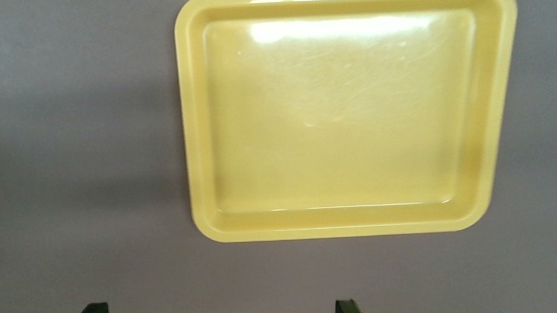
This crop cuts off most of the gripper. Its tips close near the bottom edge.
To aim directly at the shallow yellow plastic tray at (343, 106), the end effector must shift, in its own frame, up.
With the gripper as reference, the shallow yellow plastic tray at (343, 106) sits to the right.
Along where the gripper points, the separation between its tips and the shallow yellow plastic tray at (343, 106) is 27 centimetres.
